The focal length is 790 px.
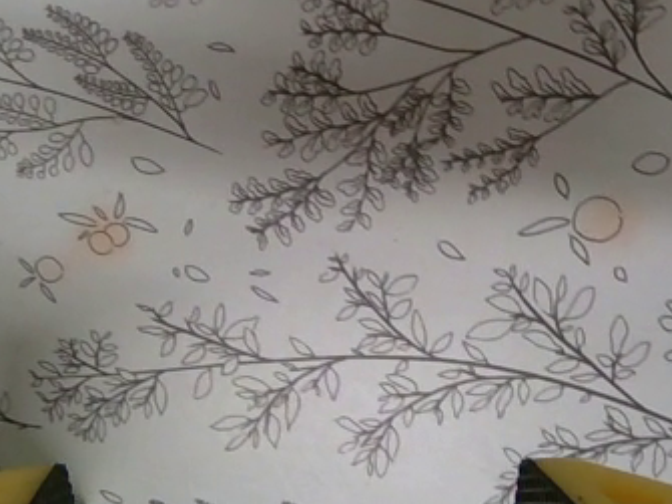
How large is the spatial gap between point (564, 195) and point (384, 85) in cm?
4.0

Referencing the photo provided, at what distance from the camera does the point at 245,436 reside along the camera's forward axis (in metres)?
0.166

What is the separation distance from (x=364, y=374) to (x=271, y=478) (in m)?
0.031

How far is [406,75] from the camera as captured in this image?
0.144 m

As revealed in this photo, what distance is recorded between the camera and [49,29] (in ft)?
0.474

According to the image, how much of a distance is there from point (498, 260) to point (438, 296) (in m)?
0.014

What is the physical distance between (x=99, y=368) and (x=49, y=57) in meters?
0.065

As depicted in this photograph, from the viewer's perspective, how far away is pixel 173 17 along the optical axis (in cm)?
14.3

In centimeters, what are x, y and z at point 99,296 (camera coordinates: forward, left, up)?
(15.9, 4.9, -0.9)

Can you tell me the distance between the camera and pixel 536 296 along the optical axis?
0.509 ft

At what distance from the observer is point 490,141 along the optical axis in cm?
14.7

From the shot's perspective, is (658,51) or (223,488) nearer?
(658,51)

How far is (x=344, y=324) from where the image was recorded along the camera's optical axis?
0.520ft

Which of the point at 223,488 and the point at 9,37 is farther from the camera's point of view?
the point at 223,488

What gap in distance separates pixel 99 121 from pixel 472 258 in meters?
0.077

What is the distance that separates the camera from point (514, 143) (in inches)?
5.79

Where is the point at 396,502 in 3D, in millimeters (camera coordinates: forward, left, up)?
(169, -12, -52)

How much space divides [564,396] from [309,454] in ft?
0.174

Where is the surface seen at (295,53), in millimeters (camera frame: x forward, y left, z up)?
(144, 8, 37)

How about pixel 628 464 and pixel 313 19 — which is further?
pixel 628 464

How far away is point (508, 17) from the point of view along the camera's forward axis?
141 millimetres
